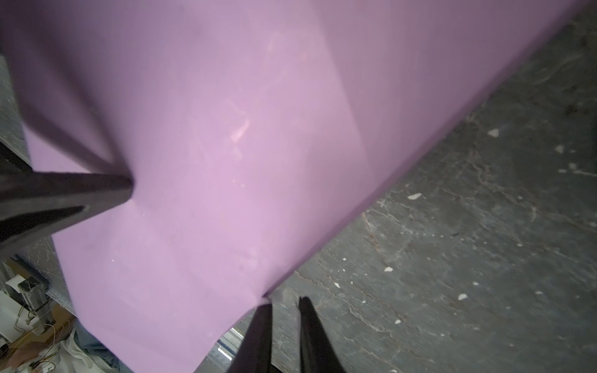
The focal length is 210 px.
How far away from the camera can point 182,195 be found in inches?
2.96

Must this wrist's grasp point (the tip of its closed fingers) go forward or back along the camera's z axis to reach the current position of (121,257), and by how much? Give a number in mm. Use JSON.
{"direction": "forward", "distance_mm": 18}

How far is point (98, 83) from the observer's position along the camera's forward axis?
6.2 centimetres

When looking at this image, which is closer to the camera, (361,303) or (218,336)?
(218,336)

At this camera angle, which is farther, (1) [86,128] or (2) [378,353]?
(2) [378,353]

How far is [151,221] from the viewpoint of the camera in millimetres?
90

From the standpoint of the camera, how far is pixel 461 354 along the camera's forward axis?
0.175 metres

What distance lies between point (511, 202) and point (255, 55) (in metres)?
0.147

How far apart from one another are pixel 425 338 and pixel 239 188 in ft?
0.714

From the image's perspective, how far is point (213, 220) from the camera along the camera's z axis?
75 mm

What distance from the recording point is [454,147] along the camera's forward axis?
0.355 ft

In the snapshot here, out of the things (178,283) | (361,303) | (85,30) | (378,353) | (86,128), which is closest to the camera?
(85,30)

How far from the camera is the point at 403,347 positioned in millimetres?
196

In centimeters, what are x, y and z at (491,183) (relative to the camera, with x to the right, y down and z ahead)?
(10.9, -0.1, 11.0)

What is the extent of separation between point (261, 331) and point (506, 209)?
0.140 m

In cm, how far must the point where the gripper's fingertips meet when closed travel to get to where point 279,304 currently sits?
15.2

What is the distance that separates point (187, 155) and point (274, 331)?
266 millimetres

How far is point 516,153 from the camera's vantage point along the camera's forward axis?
10.1cm

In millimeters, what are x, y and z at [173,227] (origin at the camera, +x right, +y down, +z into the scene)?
(-47, 16, 87)

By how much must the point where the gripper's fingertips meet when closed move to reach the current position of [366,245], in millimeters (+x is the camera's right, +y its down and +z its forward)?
(61, -10, 61)

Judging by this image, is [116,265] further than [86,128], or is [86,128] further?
[116,265]

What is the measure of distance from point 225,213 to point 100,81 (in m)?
0.052

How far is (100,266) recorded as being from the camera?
0.124m

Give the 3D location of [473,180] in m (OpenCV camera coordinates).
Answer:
(0.101, -0.003, 0.113)

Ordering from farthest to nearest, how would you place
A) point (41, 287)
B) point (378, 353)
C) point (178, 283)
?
point (41, 287) → point (378, 353) → point (178, 283)

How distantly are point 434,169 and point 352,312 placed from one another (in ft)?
0.477

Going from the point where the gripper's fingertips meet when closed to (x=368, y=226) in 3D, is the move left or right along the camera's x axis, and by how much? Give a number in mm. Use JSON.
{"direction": "right", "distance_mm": 59}
